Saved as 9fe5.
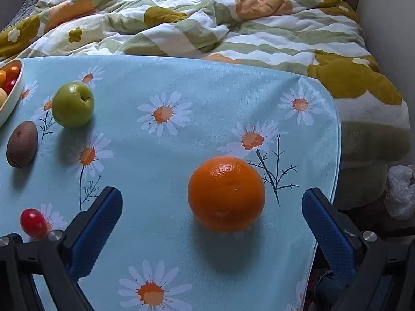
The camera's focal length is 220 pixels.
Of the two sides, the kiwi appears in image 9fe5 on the left.
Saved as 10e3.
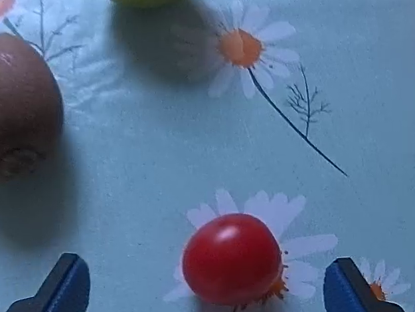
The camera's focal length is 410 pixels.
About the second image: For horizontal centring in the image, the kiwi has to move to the right.
